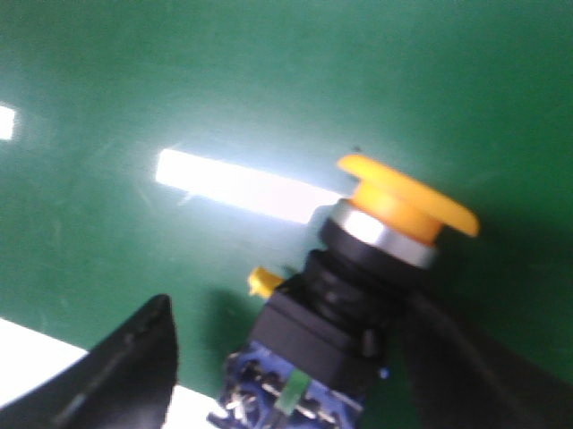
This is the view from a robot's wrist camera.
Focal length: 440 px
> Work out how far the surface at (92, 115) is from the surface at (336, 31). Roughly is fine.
90 millimeters
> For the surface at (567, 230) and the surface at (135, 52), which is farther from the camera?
the surface at (135, 52)
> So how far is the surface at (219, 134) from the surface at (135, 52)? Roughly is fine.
44 millimeters
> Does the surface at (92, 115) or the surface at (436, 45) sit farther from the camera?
the surface at (92, 115)
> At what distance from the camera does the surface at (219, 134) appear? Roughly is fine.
148 millimeters
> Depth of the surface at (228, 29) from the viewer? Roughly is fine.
149 millimeters
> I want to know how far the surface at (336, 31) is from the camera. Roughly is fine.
141 millimeters
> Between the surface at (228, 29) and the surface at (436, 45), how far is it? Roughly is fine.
67 millimeters
